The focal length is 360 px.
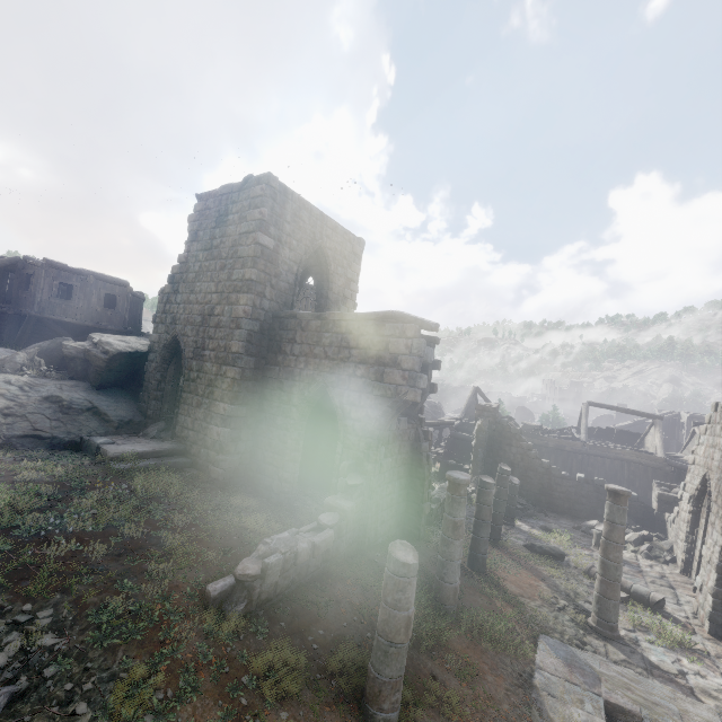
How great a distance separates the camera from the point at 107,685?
485cm

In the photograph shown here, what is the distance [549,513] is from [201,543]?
19638mm

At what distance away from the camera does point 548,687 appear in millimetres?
7312

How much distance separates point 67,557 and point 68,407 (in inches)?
330

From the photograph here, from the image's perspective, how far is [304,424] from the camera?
38.4 ft

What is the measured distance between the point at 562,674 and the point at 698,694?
338 centimetres

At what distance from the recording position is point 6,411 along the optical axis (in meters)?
11.5

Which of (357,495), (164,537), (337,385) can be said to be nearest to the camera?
(164,537)

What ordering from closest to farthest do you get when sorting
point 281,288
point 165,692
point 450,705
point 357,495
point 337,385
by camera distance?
point 165,692
point 450,705
point 357,495
point 337,385
point 281,288

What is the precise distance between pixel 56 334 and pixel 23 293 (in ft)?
8.59

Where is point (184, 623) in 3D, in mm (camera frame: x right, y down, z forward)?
(-2889, 4291, 5906)

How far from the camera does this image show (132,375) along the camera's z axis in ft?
54.6

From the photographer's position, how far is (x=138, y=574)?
21.7 feet

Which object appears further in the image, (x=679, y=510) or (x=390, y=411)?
(x=679, y=510)

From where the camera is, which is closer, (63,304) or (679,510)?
(679,510)

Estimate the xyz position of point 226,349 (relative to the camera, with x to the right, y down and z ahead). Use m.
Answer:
(-4.61, -0.40, 12.34)

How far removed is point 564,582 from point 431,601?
22.4ft

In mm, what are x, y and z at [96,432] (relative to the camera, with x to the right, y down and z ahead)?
(-9435, 2555, 12875)

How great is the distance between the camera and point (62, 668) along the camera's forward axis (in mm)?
4695

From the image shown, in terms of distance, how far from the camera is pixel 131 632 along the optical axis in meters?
5.48

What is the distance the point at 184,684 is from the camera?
16.8ft

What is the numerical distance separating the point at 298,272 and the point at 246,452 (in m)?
6.81

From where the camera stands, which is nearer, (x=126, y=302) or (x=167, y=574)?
(x=167, y=574)
